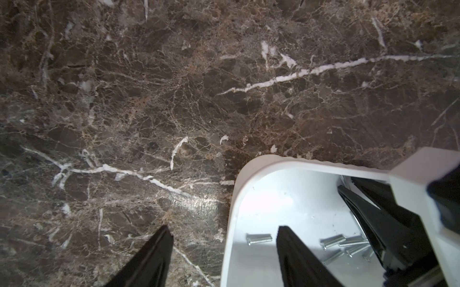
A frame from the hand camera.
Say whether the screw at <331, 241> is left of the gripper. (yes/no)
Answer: No.
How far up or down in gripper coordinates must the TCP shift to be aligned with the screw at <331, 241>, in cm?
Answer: Down 12.0 cm.
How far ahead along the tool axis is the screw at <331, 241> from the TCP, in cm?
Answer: 7.5 cm.
